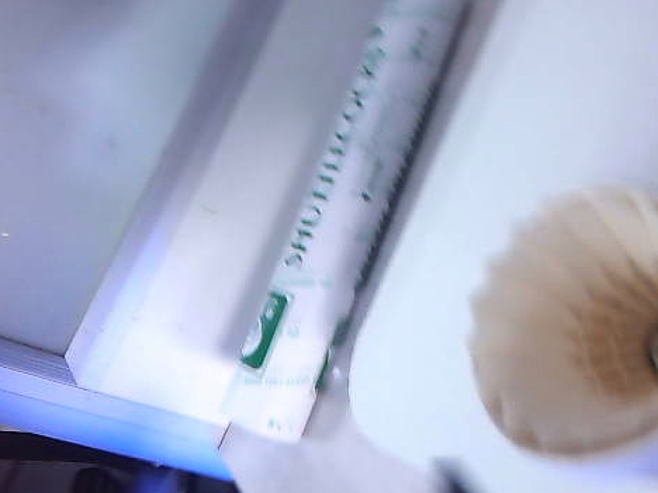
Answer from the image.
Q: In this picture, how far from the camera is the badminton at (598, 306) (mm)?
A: 185 mm
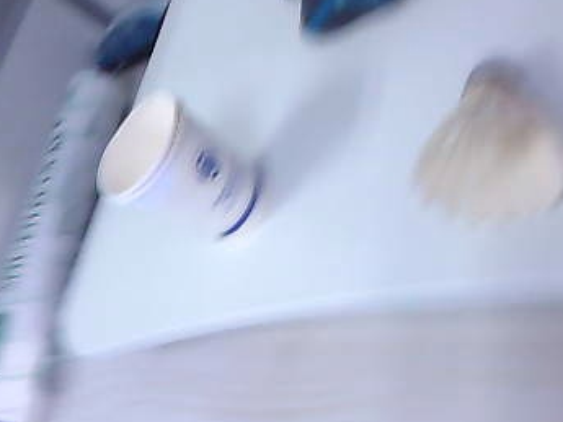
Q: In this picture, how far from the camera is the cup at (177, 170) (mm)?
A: 427 mm
